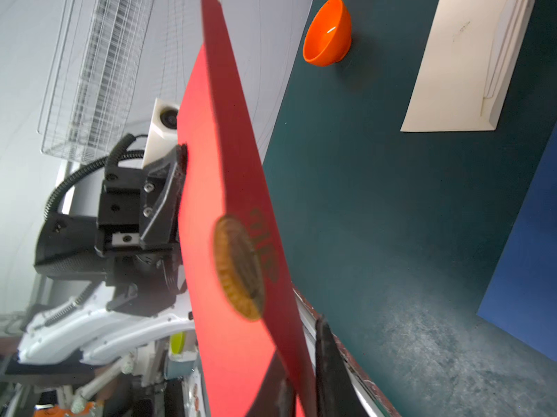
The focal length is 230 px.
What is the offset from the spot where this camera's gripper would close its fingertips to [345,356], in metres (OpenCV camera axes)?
(0.083, 0.139, 0.219)

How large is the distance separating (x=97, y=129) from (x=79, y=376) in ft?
1.435

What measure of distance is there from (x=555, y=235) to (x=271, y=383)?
0.811 ft

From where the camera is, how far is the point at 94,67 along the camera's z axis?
0.504 m

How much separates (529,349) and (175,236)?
30.3 centimetres

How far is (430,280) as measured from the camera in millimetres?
242

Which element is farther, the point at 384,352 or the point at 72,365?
the point at 72,365

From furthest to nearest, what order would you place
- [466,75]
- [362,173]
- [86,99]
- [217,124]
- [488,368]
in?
[86,99]
[362,173]
[466,75]
[488,368]
[217,124]

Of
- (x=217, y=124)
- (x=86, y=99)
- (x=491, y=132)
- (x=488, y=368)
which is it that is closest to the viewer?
(x=217, y=124)

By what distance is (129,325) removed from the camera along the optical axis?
1.313ft

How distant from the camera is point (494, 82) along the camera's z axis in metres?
0.224

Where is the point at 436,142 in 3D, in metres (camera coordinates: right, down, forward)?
(0.191, -0.074, 0.265)

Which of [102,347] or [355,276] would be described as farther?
[102,347]

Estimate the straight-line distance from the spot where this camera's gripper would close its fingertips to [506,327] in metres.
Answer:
0.211

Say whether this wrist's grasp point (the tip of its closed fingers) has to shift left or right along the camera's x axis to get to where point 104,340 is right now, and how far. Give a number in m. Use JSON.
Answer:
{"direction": "left", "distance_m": 0.282}

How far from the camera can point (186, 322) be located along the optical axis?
1.376ft

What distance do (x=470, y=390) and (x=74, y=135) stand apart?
74.6 cm

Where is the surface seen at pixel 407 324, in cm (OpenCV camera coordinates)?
(14.6, 12.2, 25.5)

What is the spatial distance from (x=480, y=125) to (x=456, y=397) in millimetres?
254

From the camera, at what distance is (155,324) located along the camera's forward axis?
0.410 metres

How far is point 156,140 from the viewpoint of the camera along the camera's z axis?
0.209 metres

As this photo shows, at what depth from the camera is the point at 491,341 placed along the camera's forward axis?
19.1 cm

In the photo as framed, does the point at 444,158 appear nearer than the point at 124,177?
No

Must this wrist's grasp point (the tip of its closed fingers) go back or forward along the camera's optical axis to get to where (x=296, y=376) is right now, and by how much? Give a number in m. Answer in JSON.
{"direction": "back", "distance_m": 0.022}

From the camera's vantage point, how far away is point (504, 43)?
0.222 m

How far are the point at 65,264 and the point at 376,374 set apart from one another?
34.9cm

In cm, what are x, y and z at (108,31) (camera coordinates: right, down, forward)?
(-33.3, -32.7, 49.1)
